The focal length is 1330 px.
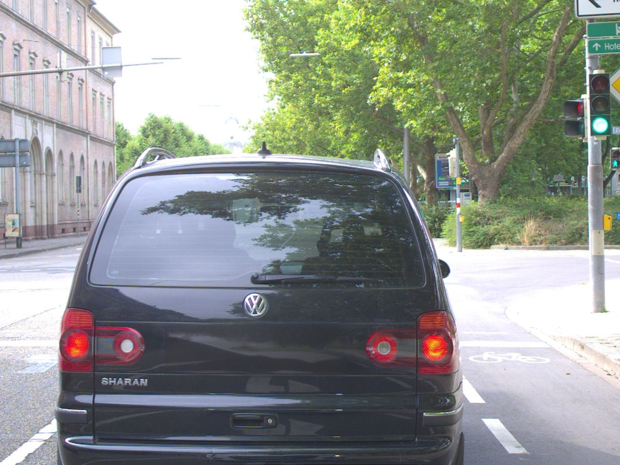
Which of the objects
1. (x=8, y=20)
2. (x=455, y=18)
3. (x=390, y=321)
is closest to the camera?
(x=390, y=321)

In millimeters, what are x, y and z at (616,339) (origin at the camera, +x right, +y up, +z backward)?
(3218, -1117, -13927)

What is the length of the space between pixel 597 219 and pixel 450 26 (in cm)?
949

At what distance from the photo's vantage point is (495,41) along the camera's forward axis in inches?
1517

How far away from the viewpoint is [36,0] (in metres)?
60.6

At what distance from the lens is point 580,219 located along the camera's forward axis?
1561 inches

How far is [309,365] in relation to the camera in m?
5.17

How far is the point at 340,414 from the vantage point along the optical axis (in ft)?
16.6

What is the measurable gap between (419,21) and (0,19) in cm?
2045

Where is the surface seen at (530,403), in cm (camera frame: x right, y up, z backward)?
(172, -132, -1034)

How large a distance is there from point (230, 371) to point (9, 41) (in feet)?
172

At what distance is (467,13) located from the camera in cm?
4497

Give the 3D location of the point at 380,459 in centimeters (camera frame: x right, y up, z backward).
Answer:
(27, -87, -515)

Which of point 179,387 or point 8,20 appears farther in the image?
point 8,20

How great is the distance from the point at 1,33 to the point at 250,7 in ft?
42.0

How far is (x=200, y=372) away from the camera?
16.9 feet

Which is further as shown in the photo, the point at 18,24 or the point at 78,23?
the point at 78,23

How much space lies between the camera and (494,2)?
3612cm

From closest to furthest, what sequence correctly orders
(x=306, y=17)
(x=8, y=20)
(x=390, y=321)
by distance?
(x=390, y=321)
(x=8, y=20)
(x=306, y=17)

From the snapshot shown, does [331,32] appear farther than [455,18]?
Yes

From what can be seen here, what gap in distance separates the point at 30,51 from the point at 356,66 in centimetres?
1486

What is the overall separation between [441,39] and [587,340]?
32.7m

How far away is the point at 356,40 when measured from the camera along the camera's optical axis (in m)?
55.8
